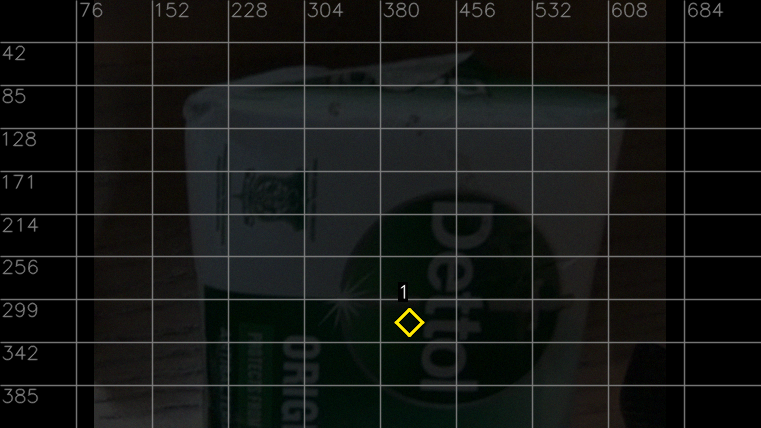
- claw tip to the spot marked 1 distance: 32 mm
